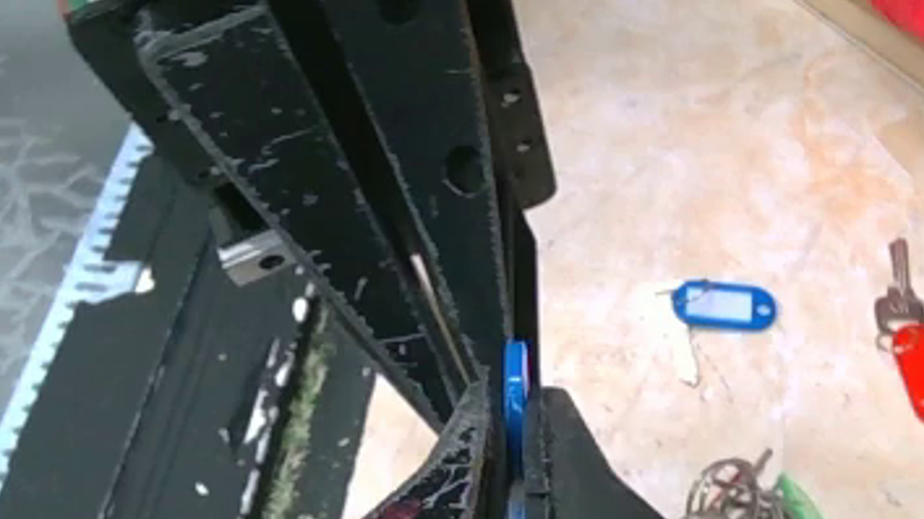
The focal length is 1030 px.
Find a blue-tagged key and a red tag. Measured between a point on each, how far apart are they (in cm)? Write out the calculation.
Blue-tagged key: pixel (713, 306), depth ≈ 47.4 cm
Red tag: pixel (922, 358), depth ≈ 45.4 cm
Difference in the image plane ≈ 9.3 cm
Depth difference = 47.4 - 45.4 = 2.0 cm
Straight-line distance = √(difference in the image plane² + depth difference²) = √(9.3² + 2.0²) = 9.5 cm
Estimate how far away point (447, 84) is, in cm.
17.0
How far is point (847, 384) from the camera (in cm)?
45.3
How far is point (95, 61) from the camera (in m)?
0.16
